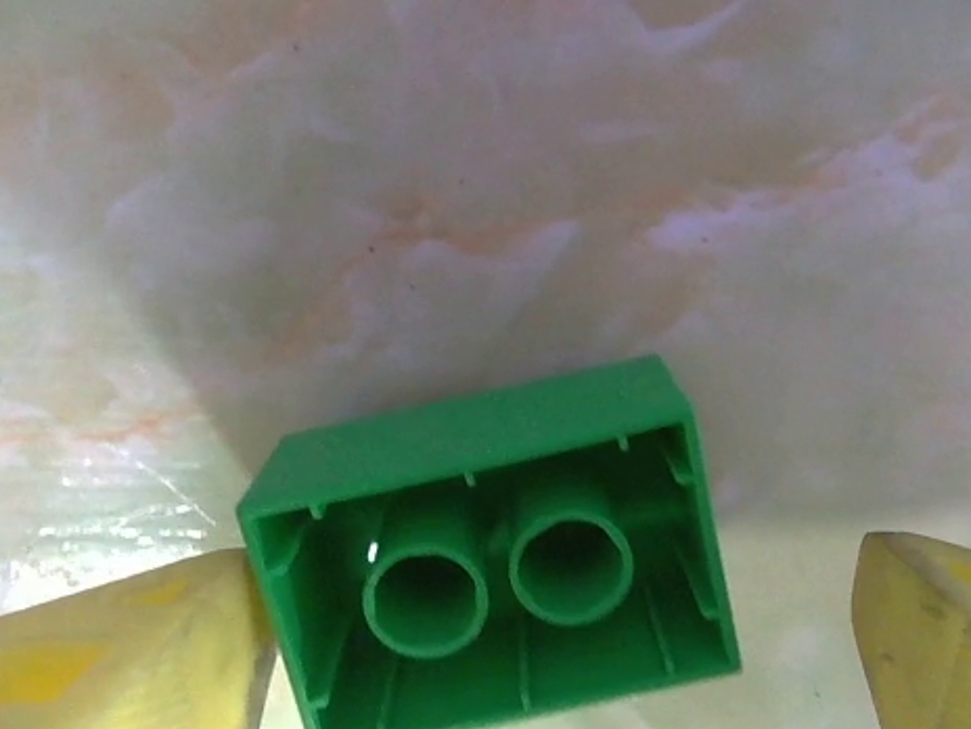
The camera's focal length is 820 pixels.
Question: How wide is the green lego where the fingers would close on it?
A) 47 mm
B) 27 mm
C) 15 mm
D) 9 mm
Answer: A) 47 mm

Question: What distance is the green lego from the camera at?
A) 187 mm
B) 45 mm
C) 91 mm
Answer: C) 91 mm

